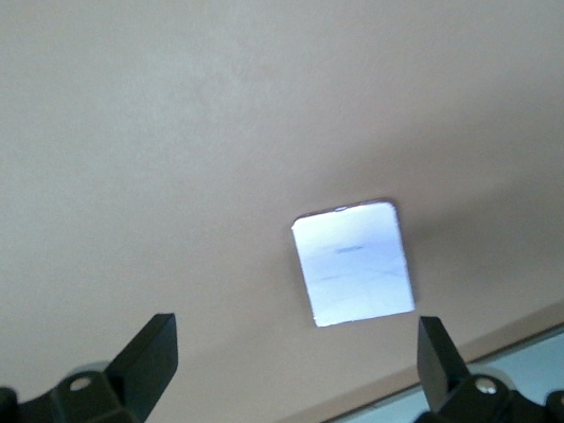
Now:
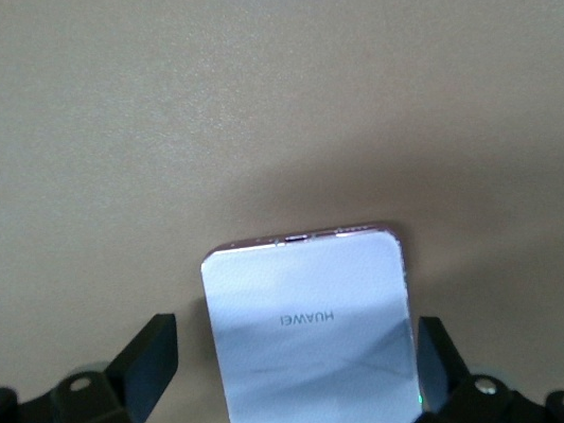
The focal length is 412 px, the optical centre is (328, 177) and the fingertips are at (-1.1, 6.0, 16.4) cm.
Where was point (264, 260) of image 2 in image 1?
[326, 220]
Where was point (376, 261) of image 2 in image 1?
[382, 218]
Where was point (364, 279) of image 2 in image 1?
[376, 227]
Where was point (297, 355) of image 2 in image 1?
[344, 269]
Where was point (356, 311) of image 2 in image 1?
[374, 243]
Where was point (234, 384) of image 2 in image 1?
[313, 286]
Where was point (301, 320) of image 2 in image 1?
[346, 250]
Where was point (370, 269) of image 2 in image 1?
[379, 222]
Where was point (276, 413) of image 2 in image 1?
[335, 300]
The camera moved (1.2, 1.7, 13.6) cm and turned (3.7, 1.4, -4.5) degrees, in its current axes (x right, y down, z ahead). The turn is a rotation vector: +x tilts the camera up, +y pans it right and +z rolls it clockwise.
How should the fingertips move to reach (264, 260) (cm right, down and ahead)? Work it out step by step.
Match in image 1: (326, 220)
Lens distortion: small
Without the rotation = (326, 220) rotated by (-3.7, -1.4, 4.5) degrees = (311, 246)
Parallax in x = 311 - 264 = 47 px
Pixels from centre = 311 - 328 = -17 px
Depth = (focal length * move right - pixels from centre * move ahead) / parallax = (412 * 1.2 - (-17) * 13.6) / 47 = (494.4 - (-231.2)) / 47 = 725.6 / 47 = 15.4 cm
Right of the camera = (x - centre x) * depth / focal length = (264 - 328) * 15.4 / 412 = -2.4 cm
Down from the camera = (y - centre y) * depth / focal length = (260 - 177) * 15.4 / 412 = 3.1 cm
From the fingertips = (right, down, depth) - fingertips = (-2.4, 3.1, 15.4) - (-1.1, 6.0, 16.4) = (-1.3, -2.9, -1.0) cm
Is that point where the fingertips would close? no
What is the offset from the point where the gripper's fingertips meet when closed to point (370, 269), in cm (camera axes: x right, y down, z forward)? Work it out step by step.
Match in image 1: (379, 222)
Lens distortion: small, but the point shifts too little to triangulate reliably
Depth by eye ≈ 14.9 cm
Right of the camera = (x - centre x) * depth / focal length = (370 - 328) * 14.9 / 412 = 1.5 cm
Down from the camera = (y - centre y) * depth / focal length = (269 - 177) * 14.9 / 412 = 3.3 cm
From the fingertips = (right, down, depth) - fingertips = (1.5, 3.3, 14.9) - (-1.1, 6.0, 16.4) = (2.6, -2.7, -1.5) cm
Is that point where the fingertips would close? no
